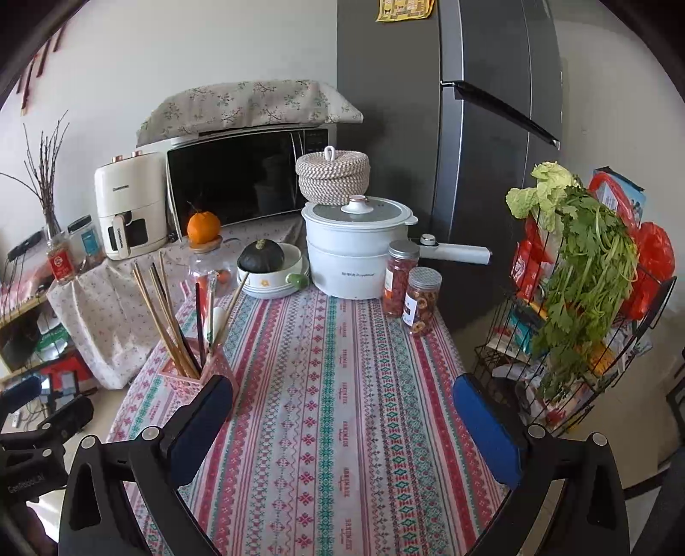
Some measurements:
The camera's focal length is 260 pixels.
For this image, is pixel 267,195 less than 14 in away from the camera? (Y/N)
N
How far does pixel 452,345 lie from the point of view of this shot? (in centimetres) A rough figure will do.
46 cm
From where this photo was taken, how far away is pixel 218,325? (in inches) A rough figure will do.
12 in
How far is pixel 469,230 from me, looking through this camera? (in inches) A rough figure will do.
26 in
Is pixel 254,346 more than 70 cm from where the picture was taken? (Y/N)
N
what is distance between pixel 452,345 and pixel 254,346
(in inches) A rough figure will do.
14 in
